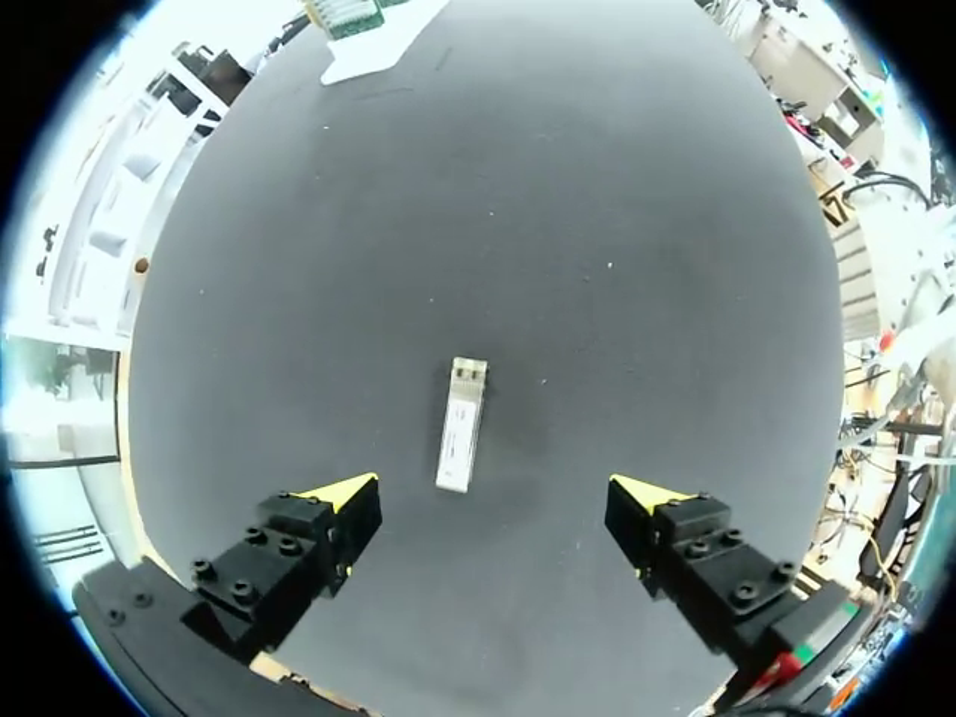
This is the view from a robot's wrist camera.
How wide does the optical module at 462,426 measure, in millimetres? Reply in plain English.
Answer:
The optical module at 462,426 measures 15 mm across.
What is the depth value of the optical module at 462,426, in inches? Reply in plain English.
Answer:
From the viewpoint of this photo, the optical module at 462,426 is 5.0 in away.
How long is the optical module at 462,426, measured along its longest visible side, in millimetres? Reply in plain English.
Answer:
In real life, the optical module at 462,426 is about 57 mm long.
